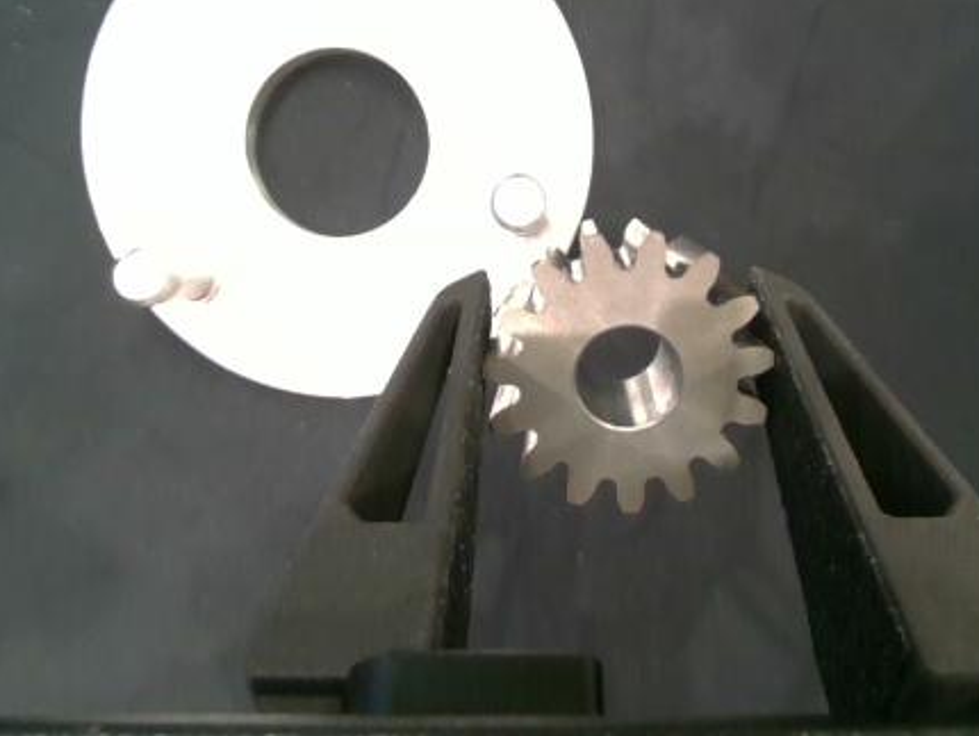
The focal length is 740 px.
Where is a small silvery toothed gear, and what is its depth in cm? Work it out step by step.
Location: (599, 399)
Opposite edges: (567, 472), (700, 250)
Apparent size = sqrt((700 - 567)^2 + (472 - 250)^2) = 259 px
Real size: about 3.7 cm
Distance from the camera = focal length * real size / apparent size = 740 * 3.7 / 259 = 10.6 cm
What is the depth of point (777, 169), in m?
0.204
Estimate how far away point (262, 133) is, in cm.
20.6
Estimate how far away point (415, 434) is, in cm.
9.2
